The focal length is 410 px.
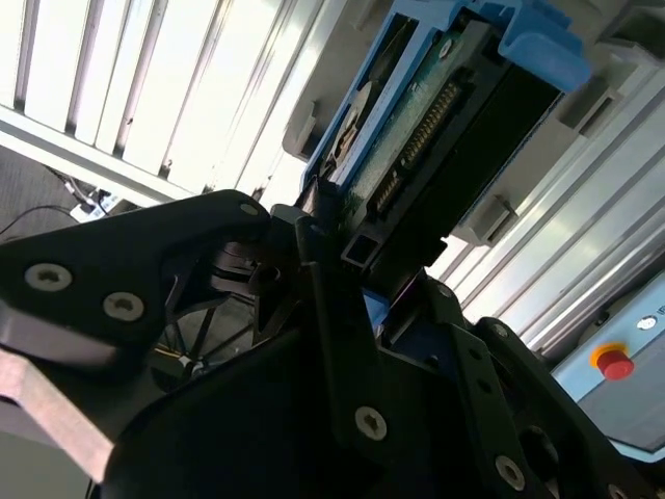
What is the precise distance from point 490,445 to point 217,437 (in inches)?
1.84

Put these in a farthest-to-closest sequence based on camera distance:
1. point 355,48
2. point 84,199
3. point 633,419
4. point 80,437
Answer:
point 84,199
point 633,419
point 355,48
point 80,437

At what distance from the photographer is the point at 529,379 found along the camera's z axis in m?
0.104

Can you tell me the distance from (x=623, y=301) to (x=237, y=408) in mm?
455

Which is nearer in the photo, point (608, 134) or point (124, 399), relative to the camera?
point (124, 399)

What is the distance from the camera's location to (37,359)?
0.062 m

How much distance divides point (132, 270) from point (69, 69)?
12.73 inches

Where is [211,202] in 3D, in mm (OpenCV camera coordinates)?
(-30, -11, 104)

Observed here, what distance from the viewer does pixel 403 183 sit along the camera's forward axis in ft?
0.347

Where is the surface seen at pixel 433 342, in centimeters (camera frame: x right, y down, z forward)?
(2.6, 2.4, 10.5)

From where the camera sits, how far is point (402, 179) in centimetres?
10.5

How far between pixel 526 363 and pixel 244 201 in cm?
8.7

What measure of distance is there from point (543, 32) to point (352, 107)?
0.108m

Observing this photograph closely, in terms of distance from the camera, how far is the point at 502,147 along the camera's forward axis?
0.320 ft

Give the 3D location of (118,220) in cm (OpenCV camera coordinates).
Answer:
(-4.3, -0.5, 8.4)

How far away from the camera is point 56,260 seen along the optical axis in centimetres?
6.9

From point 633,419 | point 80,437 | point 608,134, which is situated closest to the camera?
point 80,437

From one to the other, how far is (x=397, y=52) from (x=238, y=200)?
0.298 feet

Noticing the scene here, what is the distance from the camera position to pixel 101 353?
6.2 cm

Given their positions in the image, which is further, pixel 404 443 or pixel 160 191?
pixel 160 191

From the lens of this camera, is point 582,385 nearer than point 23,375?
No

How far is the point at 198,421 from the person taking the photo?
6.0cm

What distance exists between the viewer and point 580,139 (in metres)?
0.335
